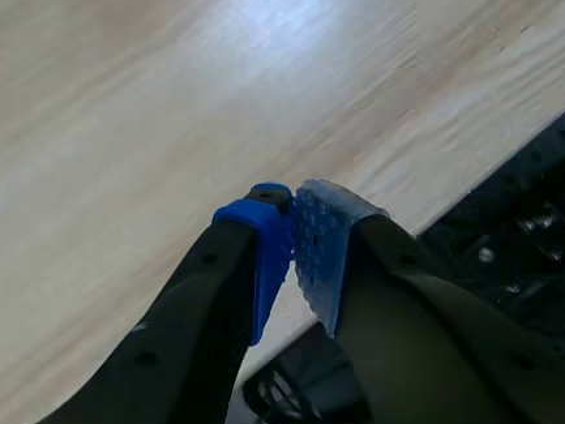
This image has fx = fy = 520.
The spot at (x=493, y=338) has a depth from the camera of 7 cm.
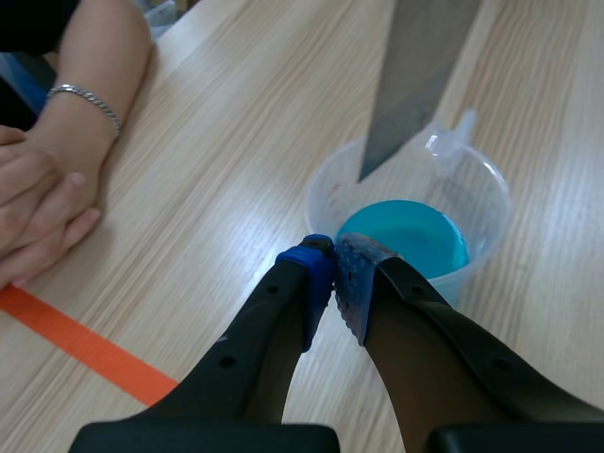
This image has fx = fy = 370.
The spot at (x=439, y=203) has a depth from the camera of 23 cm.
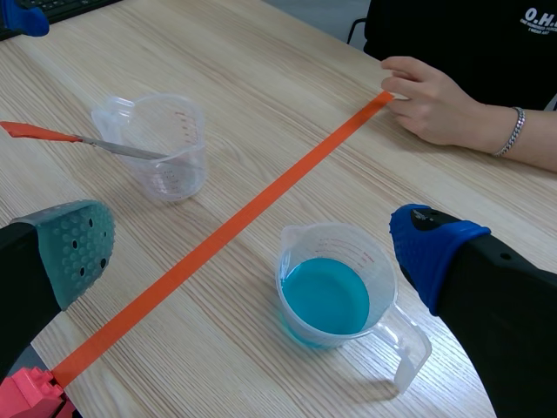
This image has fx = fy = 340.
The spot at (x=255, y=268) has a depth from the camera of 35 cm.
